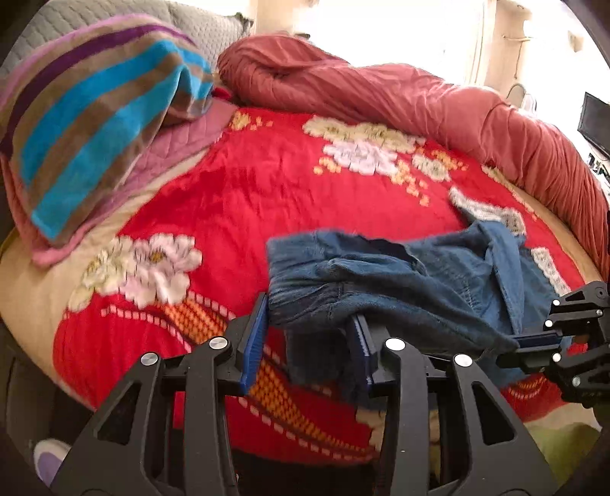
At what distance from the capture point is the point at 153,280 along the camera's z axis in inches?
7.52

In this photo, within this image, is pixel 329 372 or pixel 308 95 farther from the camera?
pixel 308 95

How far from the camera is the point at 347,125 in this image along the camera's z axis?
0.582 m

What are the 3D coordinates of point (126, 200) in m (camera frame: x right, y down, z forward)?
(-0.287, -0.070, 0.295)

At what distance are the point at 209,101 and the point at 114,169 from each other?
1.218ft

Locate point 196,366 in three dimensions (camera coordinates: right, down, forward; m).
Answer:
(-0.035, 0.039, 0.062)

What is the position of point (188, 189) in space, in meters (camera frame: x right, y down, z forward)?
(-0.161, -0.077, 0.292)

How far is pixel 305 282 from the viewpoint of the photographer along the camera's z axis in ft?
0.386

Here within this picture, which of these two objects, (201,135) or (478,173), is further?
(478,173)

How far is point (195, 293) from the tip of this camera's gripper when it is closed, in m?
0.107

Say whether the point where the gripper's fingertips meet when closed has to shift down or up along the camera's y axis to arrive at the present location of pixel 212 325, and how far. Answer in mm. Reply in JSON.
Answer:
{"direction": "down", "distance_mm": 28}

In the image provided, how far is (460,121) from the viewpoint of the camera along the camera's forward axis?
1.800ft

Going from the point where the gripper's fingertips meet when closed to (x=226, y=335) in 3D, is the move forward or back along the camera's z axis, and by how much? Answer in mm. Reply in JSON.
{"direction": "back", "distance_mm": 47}

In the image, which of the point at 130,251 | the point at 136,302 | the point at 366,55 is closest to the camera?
the point at 136,302

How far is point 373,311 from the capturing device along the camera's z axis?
0.342ft

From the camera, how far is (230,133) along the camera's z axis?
0.487 meters

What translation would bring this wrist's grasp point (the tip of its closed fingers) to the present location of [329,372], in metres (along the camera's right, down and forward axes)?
(0.016, 0.050, 0.007)

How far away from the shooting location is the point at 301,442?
0.116 m

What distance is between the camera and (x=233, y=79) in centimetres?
60.2

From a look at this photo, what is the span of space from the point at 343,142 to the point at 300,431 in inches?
20.62

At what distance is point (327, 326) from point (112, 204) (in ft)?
1.166

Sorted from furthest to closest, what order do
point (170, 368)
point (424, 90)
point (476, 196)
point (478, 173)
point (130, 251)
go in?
1. point (424, 90)
2. point (478, 173)
3. point (476, 196)
4. point (130, 251)
5. point (170, 368)

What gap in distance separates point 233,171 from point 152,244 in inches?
6.46

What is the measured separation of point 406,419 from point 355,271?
85 millimetres

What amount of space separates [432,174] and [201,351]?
1.737 feet

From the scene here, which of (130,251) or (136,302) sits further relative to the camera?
(130,251)

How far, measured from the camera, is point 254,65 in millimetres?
573
